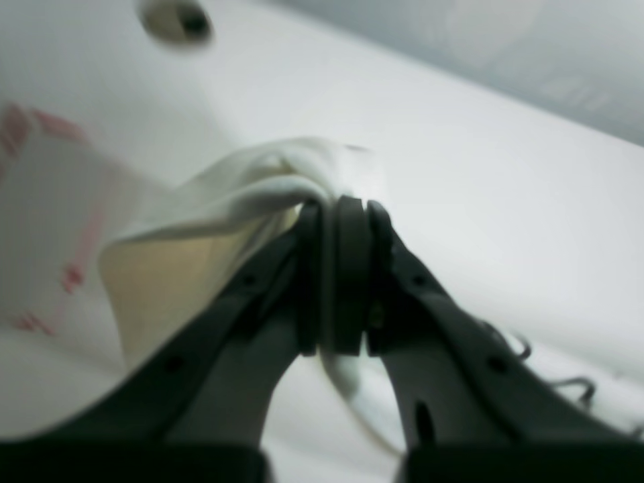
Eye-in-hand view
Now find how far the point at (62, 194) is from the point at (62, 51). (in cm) About 16.6 cm
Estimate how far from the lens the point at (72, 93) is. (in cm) About 35.6 cm
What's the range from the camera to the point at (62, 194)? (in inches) About 12.4 in
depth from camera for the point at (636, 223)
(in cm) About 44.1 cm
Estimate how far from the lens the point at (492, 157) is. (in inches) About 17.4 in
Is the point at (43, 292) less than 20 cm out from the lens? No
